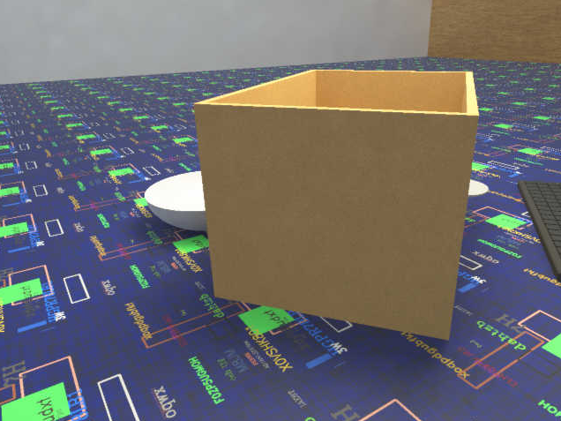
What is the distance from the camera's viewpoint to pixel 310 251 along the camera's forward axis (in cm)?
44.8

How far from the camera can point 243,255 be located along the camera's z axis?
0.480m

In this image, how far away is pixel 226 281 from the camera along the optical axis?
50.3 cm

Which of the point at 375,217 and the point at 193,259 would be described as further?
the point at 193,259

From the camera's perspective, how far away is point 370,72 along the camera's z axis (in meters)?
0.717

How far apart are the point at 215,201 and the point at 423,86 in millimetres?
418

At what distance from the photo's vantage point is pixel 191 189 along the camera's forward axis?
78.5 cm

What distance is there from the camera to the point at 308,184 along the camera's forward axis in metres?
0.420

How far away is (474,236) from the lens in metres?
0.635

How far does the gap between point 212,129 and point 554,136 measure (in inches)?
44.11

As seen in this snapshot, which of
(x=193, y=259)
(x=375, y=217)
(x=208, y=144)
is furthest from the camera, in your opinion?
(x=193, y=259)

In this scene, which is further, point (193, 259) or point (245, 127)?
point (193, 259)

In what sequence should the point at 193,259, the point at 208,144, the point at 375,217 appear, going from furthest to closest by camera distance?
the point at 193,259
the point at 208,144
the point at 375,217

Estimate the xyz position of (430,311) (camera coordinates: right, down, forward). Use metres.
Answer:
(0.146, 0.098, 0.422)

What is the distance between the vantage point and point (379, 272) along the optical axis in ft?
1.400

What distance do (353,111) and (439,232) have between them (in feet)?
0.436

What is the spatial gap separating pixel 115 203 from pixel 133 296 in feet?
1.089

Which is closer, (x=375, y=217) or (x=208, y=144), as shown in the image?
(x=375, y=217)

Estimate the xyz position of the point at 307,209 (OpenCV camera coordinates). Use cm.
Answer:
(2.6, -0.1, 43.1)

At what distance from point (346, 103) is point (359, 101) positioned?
2.3 cm

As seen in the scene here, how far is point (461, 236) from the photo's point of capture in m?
0.383

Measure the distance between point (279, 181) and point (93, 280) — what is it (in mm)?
290

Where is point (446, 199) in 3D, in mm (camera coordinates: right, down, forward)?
(145, -9, 377)
